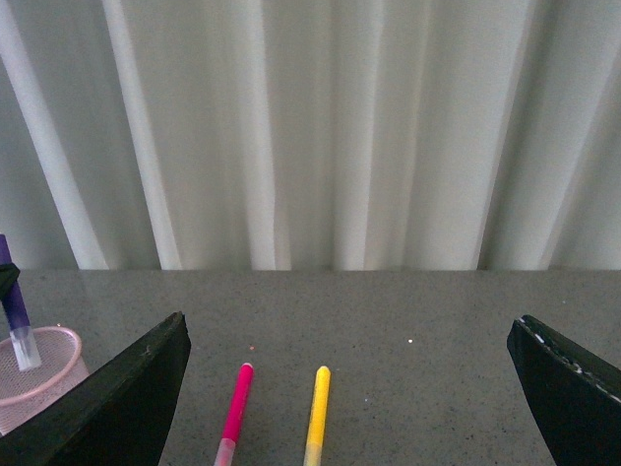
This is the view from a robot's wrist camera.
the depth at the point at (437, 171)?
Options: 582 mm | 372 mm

582 mm

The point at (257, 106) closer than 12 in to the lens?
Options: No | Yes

No

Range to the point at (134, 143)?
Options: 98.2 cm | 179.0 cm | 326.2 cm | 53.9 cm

53.9 cm

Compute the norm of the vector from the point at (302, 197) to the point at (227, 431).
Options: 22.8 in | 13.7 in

13.7 in

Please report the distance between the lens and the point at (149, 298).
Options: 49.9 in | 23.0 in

23.0 in

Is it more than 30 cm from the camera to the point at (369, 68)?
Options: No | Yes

Yes

